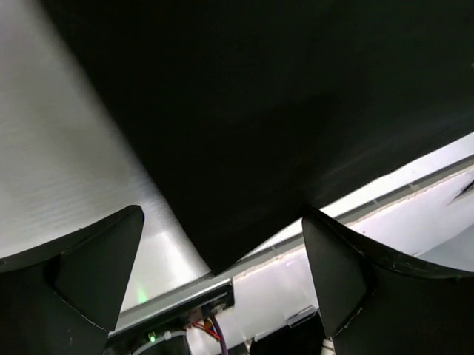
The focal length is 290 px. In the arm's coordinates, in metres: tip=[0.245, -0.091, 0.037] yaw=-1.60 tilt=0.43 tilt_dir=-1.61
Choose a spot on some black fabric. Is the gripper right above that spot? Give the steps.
Black fabric: at (259, 109)
Spot straight below the gripper: (203, 179)
Error right in the picture ~ 0.032 m
Error up in the picture ~ 0.039 m
Picture right, in the arm's axes = (cos(yaw), sin(yaw)) = (cos(-1.60), sin(-1.60)) = (-0.029, -1.000)
Picture up, in the arm's axes = (-sin(yaw), cos(yaw)) = (1.000, -0.029)
Move = error right * picture right + error up * picture up = 0.032 * (-0.029, -1.000) + 0.039 * (1.000, -0.029) = (0.038, -0.033) m
Goal = tip + move = (0.245, -0.091) + (0.038, -0.033) = (0.283, -0.124) m
Length of the move = sqrt(0.038**2 + (-0.033)**2) = 0.050 m
Lined up (within 0.02 m)? 0.050 >= 0.02, so no
